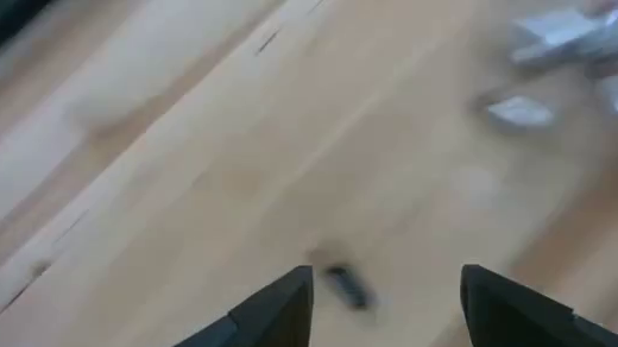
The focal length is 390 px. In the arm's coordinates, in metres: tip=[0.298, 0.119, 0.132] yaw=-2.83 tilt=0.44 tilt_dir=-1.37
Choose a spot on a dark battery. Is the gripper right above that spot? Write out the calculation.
Dark battery: at (346, 285)
Where the gripper would land: (362, 266)
Gap right in the picture ~ -0.010 m
Gap up in the picture ~ -0.012 m
Picture right, in the arm's axes = (cos(yaw), sin(yaw)) = (cos(-2.83), sin(-2.83)) = (-0.952, -0.307)
Picture up, in the arm's axes = (-sin(yaw), cos(yaw)) = (0.307, -0.952)
Move = gap right * picture right + gap up * picture up = -0.010 * (-0.952, -0.307) + (-0.012) * (0.307, -0.952) = (0.006, 0.014) m
Target = tip + move = (0.298, 0.119) + (0.006, 0.014) = (0.304, 0.133) m
Length of the move = sqrt(0.006**2 + 0.014**2) = 0.015 m
Lined up (within 0.02 m)? 0.015 < 0.02, so yes
